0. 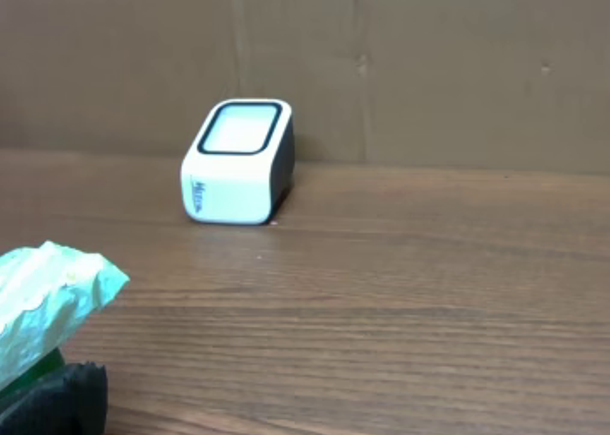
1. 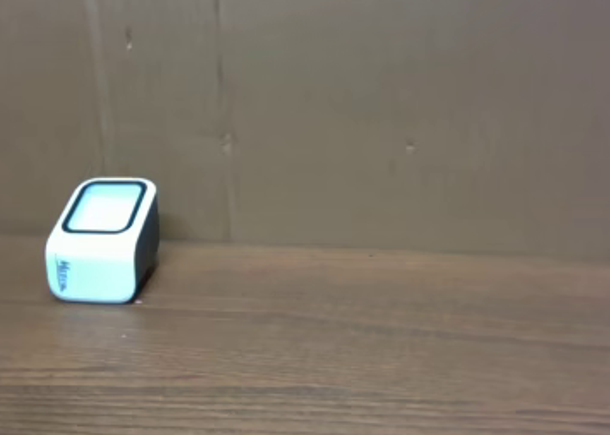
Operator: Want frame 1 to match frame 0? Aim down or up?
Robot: Down
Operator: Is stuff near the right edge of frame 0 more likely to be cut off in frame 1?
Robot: No
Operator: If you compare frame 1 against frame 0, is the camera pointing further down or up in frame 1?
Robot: Up
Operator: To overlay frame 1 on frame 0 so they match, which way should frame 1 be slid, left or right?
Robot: Right
